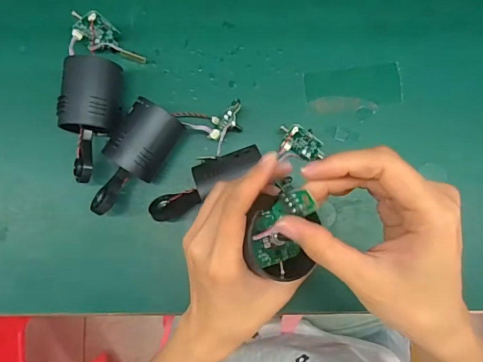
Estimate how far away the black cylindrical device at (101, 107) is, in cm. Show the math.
Edges: (106, 19), (80, 183)
Physical span ≈ 16.3 cm
Span in pixels = √((106 − 80)² + (183 − 19)²) = 166 px
Focal length ≈ 410 px
Distance from the camera = focal length × physical span / span in pixels = 410 × 16.3 / 166 = 40.3 cm
